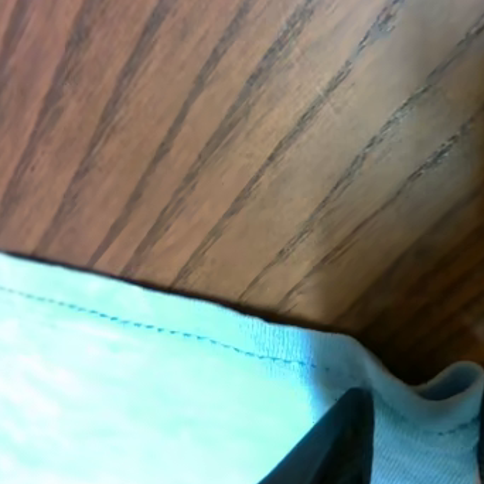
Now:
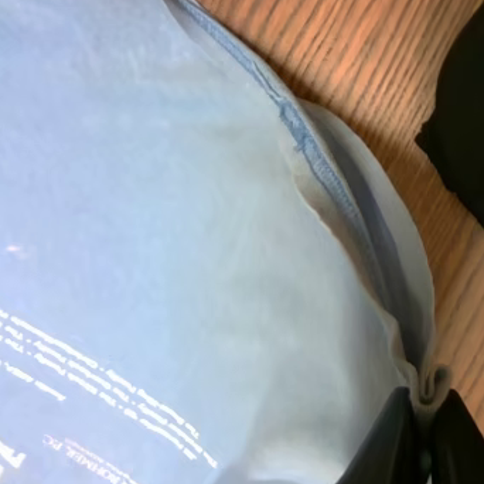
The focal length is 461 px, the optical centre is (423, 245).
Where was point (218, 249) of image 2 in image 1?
out of view
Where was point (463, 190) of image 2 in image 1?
out of view
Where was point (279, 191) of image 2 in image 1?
out of view
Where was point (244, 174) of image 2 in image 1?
out of view
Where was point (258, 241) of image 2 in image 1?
out of view
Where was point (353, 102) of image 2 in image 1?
out of view
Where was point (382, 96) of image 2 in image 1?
out of view
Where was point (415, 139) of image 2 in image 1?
out of view
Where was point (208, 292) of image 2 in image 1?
out of view
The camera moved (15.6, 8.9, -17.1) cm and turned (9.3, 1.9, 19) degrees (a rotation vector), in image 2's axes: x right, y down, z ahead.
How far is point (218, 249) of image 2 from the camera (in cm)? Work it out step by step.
In image 1: out of view, so can't triangulate
Depth by eye ~ 26.5 cm
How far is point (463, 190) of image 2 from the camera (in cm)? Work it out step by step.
In image 1: out of view, so can't triangulate
Depth by eye ~ 23.9 cm
